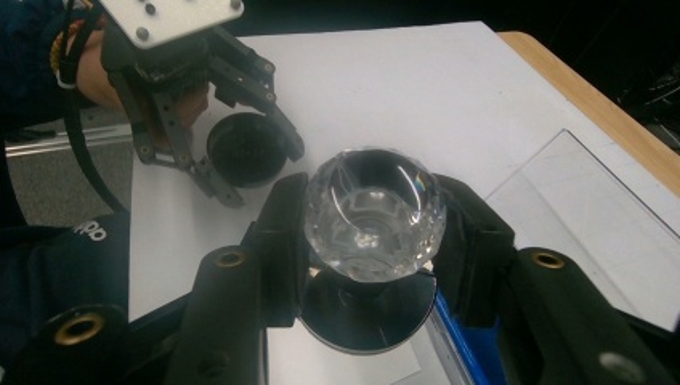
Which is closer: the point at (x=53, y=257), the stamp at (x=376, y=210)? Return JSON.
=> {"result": "stamp at (x=376, y=210)"}
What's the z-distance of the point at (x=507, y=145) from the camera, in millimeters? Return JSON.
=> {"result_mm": 369}
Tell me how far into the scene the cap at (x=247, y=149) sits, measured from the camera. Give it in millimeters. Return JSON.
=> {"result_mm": 240}
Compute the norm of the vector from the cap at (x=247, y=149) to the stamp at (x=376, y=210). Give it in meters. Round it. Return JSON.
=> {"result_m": 0.17}
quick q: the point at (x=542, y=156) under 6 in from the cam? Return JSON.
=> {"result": false}
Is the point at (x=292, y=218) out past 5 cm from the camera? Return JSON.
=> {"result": true}
